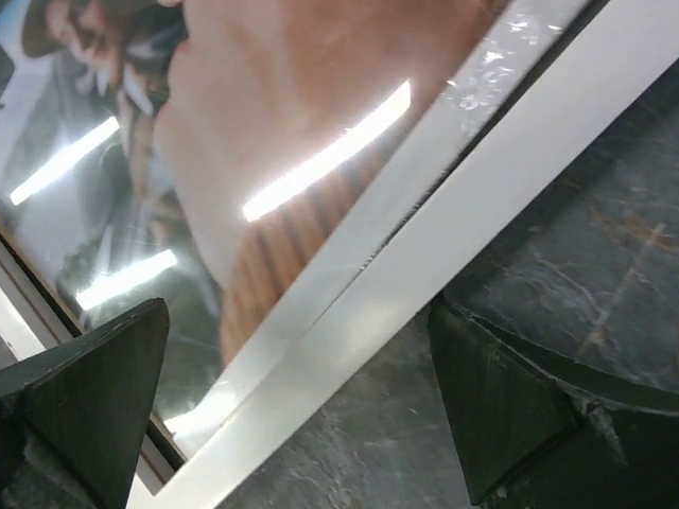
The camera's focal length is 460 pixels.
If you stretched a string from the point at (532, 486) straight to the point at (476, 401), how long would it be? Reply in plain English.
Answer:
They're about 1.1 inches apart.
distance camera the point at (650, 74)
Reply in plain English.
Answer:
Its depth is about 4.9 inches.
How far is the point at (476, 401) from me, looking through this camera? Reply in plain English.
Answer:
Estimated at 4.4 inches.
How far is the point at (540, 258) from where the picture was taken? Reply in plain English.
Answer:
Its depth is about 5.6 inches.
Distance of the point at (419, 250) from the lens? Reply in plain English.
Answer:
I'd estimate 5.8 inches.
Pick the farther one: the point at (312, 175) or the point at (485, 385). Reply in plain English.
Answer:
The point at (312, 175).
